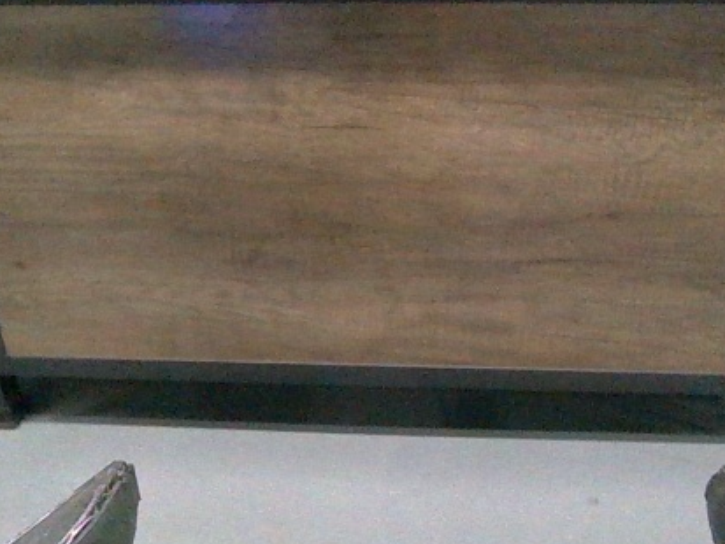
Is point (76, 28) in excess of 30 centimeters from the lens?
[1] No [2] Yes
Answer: [2] Yes
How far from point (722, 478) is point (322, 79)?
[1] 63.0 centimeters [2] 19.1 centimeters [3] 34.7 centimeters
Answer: [1] 63.0 centimeters
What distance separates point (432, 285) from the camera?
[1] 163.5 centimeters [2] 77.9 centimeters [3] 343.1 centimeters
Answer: [2] 77.9 centimeters
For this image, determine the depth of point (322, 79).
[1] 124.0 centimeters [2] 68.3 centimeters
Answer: [2] 68.3 centimeters
